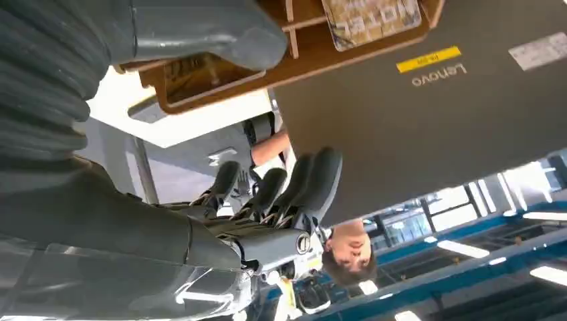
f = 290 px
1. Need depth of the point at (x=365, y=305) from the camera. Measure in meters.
The point at (x=365, y=305) sits about 3.703 meters away.
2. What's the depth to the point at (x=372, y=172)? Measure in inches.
I'd say 11.4 inches.
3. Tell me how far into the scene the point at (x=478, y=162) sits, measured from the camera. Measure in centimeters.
That's 28.0 centimeters.
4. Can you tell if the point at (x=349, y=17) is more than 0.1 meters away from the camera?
yes
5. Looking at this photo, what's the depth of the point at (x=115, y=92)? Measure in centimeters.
About 38.2 centimeters from the camera.
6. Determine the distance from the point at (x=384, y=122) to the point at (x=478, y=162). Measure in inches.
That's roughly 3.8 inches.
